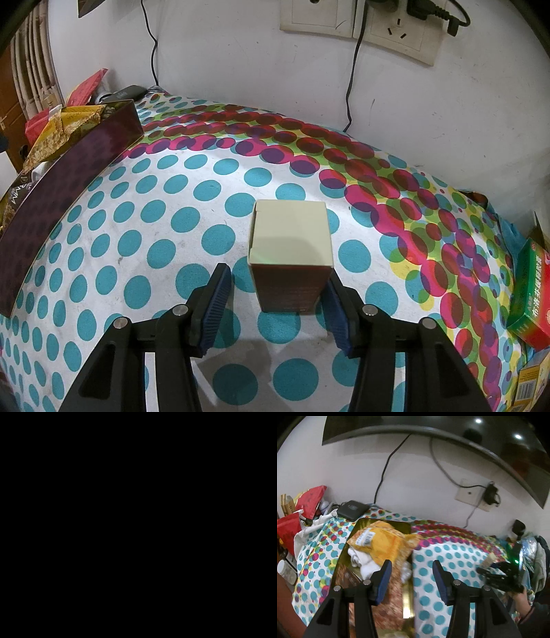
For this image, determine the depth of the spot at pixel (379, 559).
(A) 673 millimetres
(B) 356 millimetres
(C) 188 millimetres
C
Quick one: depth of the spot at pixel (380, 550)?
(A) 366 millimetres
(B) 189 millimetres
B
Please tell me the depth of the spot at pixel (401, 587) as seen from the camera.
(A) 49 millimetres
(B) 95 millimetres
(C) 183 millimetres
C
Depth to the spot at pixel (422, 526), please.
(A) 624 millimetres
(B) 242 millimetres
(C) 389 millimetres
C
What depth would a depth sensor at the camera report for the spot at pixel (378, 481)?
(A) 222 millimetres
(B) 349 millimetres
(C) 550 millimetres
B
